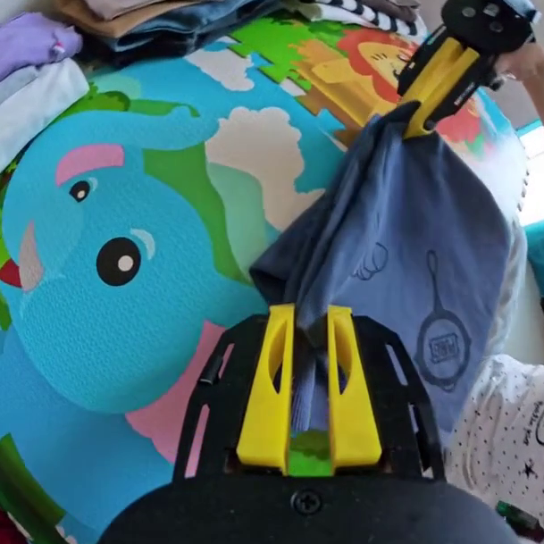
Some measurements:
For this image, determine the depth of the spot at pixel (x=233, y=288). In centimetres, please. 23.6 centimetres
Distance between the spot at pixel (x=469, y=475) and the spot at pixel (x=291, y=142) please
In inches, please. 26.3 inches
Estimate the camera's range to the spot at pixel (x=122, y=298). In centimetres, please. 21.4 centimetres
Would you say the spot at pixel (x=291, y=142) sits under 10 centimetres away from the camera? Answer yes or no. no
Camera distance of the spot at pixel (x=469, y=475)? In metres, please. 0.287 metres
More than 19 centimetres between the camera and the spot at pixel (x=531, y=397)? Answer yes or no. yes
